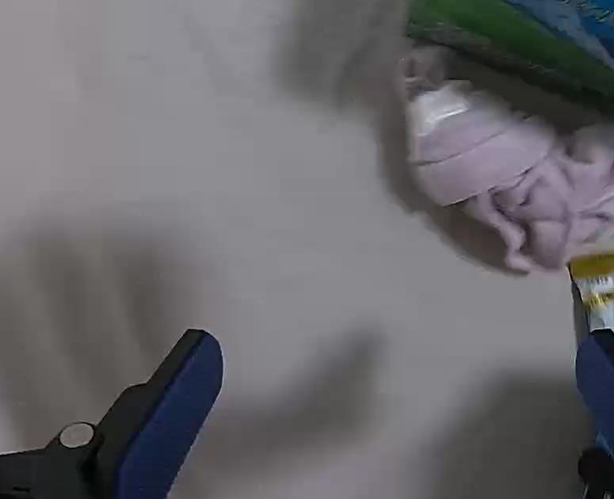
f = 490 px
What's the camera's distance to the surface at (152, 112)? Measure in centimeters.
18.3 cm, roughly.

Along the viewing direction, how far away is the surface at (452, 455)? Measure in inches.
Its depth is about 7.5 in.

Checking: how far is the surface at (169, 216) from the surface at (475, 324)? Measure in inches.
The distance is about 5.0 in.

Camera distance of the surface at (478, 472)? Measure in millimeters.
Roughly 190 mm.

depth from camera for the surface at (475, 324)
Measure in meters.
About 0.183 m from the camera.

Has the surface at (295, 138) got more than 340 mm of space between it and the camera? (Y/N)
N.

